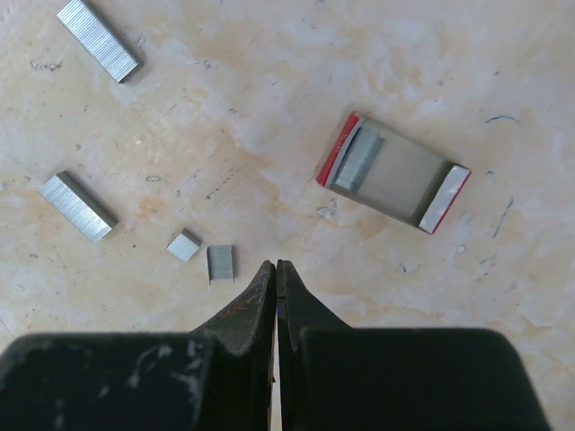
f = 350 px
Operator: How far does the surface at (203, 361) lie from the point of view of this shot? Report lengths in m. Digits only.
Robot: 0.032
Operator: does the surface at (97, 89) sit further than 0.29 m away from the lens
Answer yes or no.
Robot: No.
Operator: depth of the surface at (490, 303)
Report lengths in m. Digits only.
Robot: 0.216
Operator: Which is further off, the surface at (572, 185) or the surface at (72, 188)?
Robot: surface at (572, 185)
Operator: does the camera sit more than 0.08 m from the surface at (546, 47)
Answer yes or no.
Robot: Yes.
Operator: How far does the surface at (417, 193) sit from the surface at (97, 89)? Report lengths in m. Digits only.
Robot: 0.161
Operator: Report the depth value at the surface at (417, 193). Report lengths in m. Digits only.
Robot: 0.185
